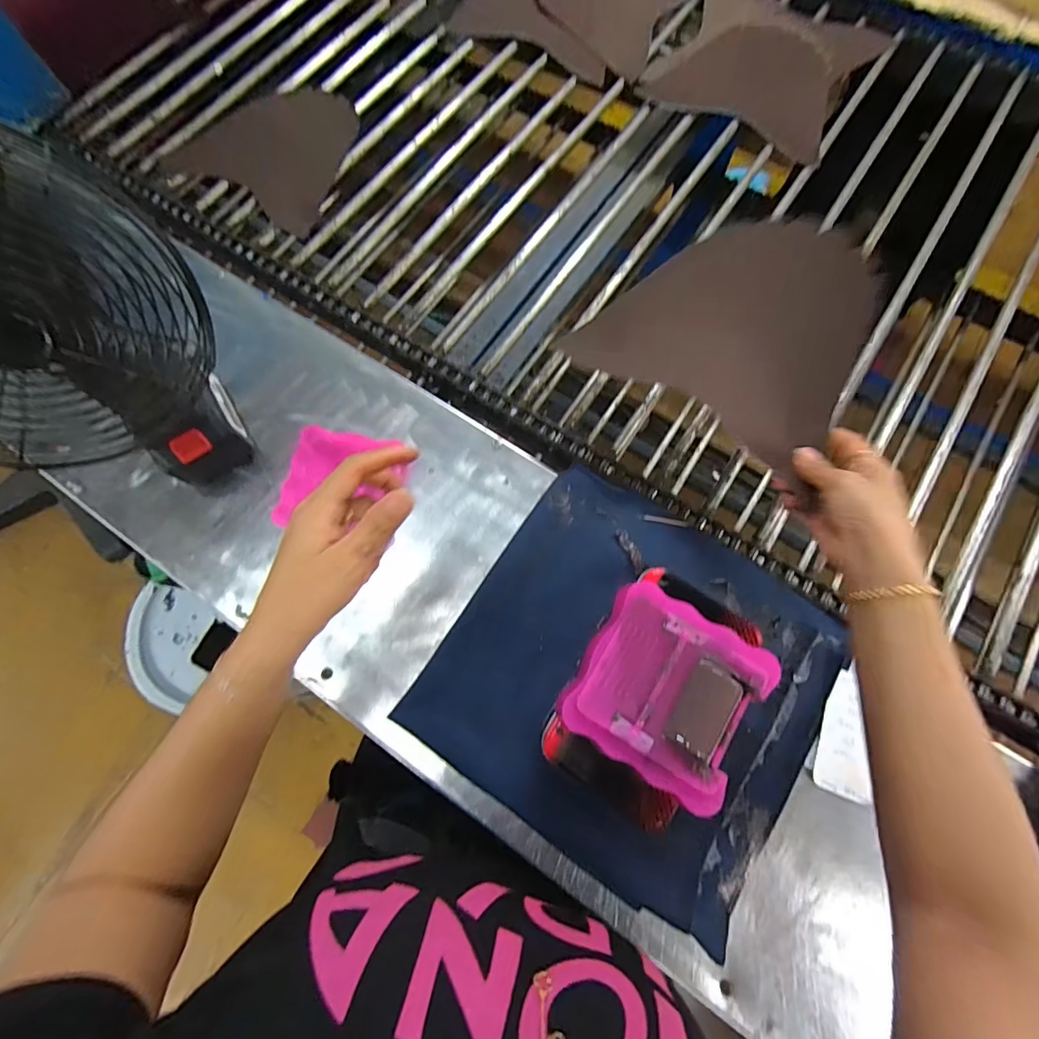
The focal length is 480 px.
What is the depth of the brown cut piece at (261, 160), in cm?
67.2
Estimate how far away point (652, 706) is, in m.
0.304
